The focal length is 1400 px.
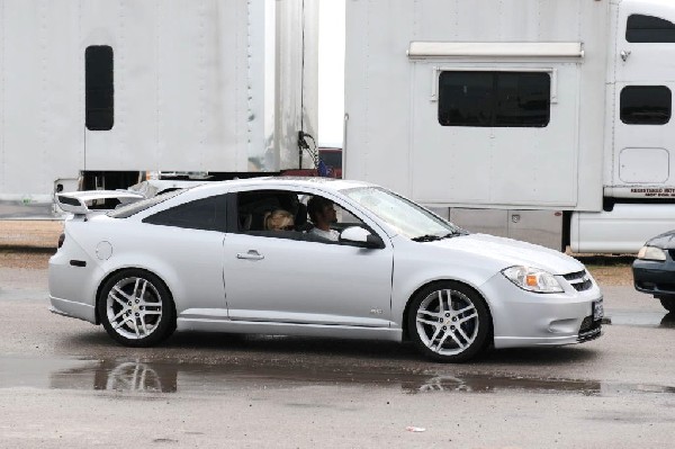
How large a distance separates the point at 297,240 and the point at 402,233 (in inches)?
31.1

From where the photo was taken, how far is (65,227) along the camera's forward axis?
11.1 m

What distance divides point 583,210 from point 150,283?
28.5 ft

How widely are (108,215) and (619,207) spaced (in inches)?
350

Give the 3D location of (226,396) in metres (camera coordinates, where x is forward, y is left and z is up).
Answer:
(8.62, 0.68, -1.06)

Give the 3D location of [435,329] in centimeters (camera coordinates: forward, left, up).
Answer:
(998, -70, -75)

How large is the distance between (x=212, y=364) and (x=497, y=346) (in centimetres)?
203

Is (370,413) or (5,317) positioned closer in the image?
(370,413)

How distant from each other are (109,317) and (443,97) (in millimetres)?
8366

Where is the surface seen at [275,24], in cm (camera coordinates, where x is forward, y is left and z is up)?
(1848, 83, 265)

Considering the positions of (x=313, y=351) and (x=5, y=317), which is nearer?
(x=313, y=351)

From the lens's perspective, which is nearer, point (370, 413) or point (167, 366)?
point (370, 413)

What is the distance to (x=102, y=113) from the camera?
18.6 metres

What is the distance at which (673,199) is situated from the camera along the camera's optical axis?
1808cm

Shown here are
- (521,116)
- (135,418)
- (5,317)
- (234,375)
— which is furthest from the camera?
(521,116)

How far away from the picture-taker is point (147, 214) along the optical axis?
429 inches

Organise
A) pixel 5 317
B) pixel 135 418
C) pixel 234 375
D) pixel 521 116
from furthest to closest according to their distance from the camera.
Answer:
1. pixel 521 116
2. pixel 5 317
3. pixel 234 375
4. pixel 135 418

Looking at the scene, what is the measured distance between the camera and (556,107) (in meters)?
17.9

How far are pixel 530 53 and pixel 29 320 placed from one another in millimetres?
8008

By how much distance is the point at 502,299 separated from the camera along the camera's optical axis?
983 cm

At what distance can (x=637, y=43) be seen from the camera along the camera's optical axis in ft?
59.0

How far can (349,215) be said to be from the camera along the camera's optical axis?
35.2ft

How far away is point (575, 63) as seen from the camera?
701 inches
